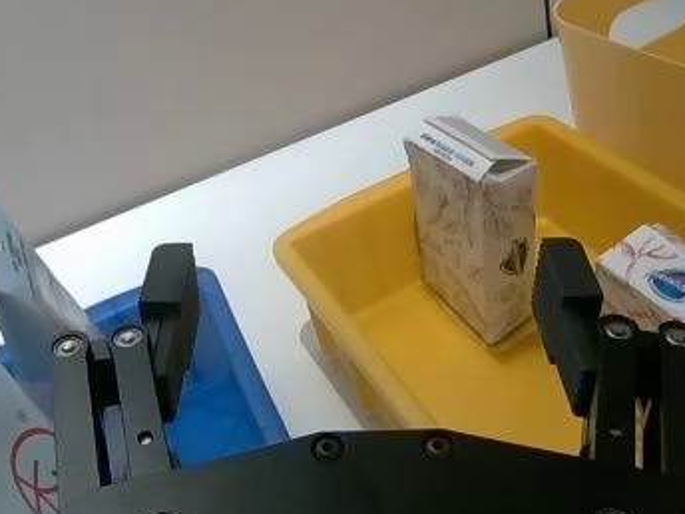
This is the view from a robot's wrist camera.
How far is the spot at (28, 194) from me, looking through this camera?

22.0 in

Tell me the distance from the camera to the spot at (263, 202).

22.8 in

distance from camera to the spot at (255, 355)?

18.4 in

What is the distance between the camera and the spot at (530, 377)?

16.4 in

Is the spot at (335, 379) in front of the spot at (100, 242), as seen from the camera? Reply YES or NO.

YES

